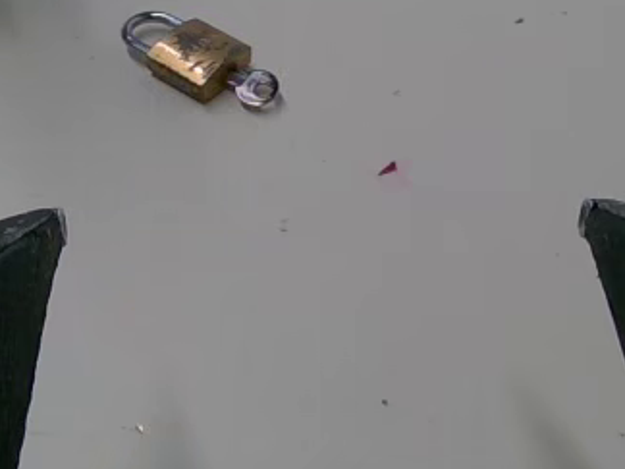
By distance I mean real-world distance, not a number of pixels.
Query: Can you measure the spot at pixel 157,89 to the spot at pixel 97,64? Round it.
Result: 2cm
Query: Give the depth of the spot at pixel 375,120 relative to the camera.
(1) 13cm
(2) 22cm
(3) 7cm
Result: (2) 22cm
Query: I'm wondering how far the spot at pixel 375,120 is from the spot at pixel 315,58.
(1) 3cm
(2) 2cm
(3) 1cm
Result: (1) 3cm
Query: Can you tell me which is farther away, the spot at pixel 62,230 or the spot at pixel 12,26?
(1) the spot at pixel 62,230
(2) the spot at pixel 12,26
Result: (2) the spot at pixel 12,26
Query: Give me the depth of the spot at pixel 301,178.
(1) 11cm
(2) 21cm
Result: (2) 21cm
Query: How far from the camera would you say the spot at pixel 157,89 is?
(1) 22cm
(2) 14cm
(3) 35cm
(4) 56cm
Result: (1) 22cm
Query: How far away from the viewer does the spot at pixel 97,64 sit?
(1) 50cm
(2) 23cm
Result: (2) 23cm
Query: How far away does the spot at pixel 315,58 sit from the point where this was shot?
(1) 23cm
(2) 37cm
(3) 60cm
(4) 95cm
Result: (1) 23cm
